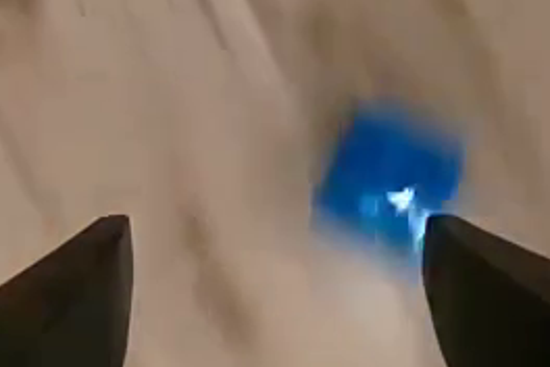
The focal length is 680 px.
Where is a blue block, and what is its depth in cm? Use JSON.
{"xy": [386, 176], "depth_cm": 17.8}
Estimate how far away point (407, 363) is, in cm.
20.5
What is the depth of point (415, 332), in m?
0.203
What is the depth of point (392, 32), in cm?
19.2
